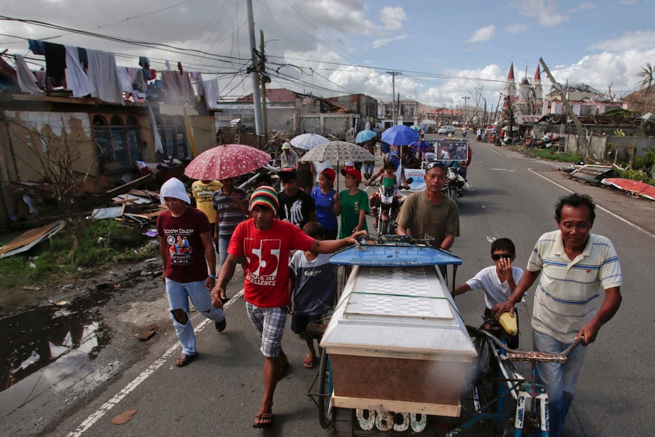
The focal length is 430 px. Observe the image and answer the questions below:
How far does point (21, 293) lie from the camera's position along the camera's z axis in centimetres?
667

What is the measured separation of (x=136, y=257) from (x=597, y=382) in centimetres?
763

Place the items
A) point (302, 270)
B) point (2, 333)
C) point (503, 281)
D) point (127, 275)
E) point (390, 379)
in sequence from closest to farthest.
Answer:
1. point (390, 379)
2. point (503, 281)
3. point (302, 270)
4. point (2, 333)
5. point (127, 275)

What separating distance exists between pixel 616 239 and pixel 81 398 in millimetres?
10062

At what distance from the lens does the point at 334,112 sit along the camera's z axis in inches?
1995

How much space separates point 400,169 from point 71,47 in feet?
32.6

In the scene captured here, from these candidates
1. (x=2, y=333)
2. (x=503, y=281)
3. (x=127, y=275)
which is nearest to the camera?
(x=503, y=281)

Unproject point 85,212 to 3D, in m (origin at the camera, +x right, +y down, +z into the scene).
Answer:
(-6.09, -0.11, 11.26)

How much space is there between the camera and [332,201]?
5.85m

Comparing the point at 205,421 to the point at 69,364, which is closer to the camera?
the point at 205,421

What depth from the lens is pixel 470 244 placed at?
857 cm

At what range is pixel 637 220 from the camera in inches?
445

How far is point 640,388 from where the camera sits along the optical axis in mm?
3723

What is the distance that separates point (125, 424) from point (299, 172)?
544cm

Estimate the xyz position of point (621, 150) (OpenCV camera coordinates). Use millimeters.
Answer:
(17793, -4062, 25334)

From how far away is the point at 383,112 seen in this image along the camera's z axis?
261 feet

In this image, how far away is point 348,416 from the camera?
10.1 feet

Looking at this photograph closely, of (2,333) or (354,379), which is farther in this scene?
(2,333)

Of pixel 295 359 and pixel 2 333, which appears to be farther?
pixel 2 333

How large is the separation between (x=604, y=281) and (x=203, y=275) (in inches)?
141

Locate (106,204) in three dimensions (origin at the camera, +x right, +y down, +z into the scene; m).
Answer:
(-6.01, -0.35, 12.17)

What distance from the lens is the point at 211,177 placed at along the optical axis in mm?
5338

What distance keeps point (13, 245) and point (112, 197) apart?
13.6ft
